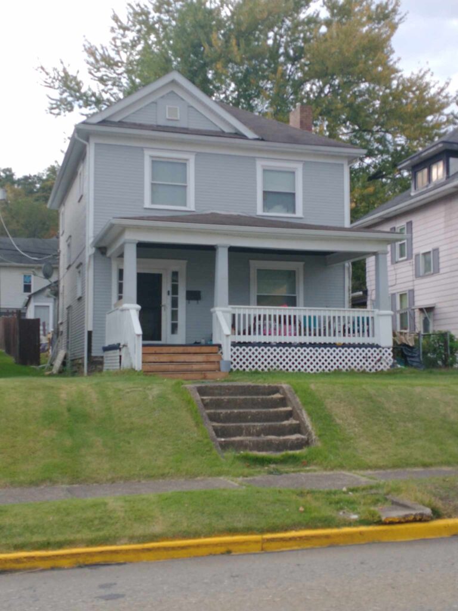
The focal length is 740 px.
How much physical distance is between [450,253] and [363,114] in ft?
46.9

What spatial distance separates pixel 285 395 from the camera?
486 inches

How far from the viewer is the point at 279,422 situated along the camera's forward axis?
1164cm

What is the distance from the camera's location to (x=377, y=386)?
12.9 meters

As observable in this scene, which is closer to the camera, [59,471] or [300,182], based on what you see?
[59,471]

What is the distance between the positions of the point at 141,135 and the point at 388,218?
42.0ft

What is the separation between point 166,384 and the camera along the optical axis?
12.5 metres

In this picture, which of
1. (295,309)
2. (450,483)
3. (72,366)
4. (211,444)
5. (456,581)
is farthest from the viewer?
(72,366)

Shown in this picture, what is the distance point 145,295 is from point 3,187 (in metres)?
56.8

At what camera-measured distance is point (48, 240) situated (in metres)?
54.7

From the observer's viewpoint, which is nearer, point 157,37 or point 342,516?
point 342,516

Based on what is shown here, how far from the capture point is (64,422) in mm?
10609

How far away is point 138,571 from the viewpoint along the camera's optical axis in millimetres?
6262

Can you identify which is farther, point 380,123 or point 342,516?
point 380,123

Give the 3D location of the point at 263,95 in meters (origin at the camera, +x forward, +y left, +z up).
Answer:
(35.84, -1.69, 10.18)

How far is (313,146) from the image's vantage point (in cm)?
2009

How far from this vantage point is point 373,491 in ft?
28.0

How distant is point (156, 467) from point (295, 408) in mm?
3014

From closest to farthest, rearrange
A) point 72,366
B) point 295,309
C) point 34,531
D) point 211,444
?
1. point 34,531
2. point 211,444
3. point 295,309
4. point 72,366

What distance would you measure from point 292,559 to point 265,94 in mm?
31697

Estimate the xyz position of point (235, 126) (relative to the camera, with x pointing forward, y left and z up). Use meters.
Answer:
(19.80, -0.17, 4.78)

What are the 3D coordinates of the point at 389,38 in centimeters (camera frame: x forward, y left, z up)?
(3644, -791, 1313)

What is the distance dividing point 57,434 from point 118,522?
136 inches
